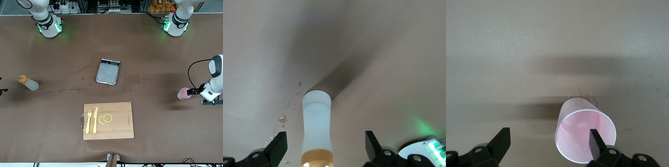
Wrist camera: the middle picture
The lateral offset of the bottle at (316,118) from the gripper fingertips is 2.5 cm to the left.
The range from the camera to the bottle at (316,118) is 26.1 cm.
